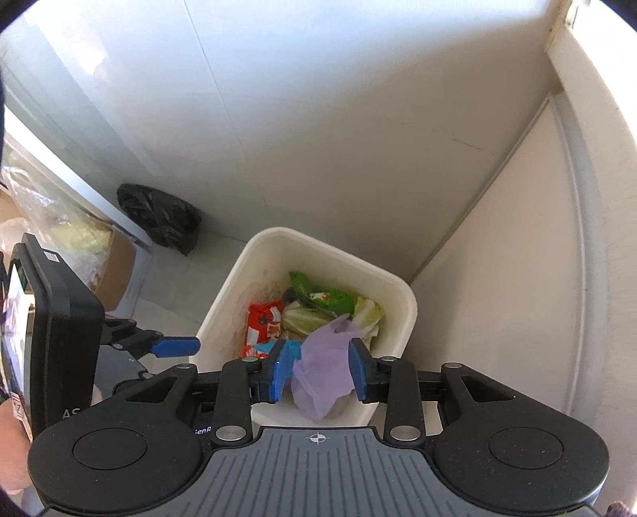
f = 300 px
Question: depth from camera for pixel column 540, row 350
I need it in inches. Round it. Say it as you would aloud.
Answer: Six inches

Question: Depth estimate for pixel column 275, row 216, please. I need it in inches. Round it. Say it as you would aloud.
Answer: Twenty-four inches

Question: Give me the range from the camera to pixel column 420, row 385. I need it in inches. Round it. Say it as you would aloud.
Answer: Three inches

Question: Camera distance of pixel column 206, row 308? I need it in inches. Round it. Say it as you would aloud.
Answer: Thirty-three inches

